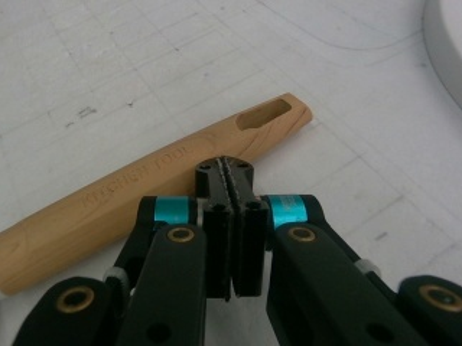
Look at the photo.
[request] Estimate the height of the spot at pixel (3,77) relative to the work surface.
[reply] 0.0 cm
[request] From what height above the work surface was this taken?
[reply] 10.2 cm
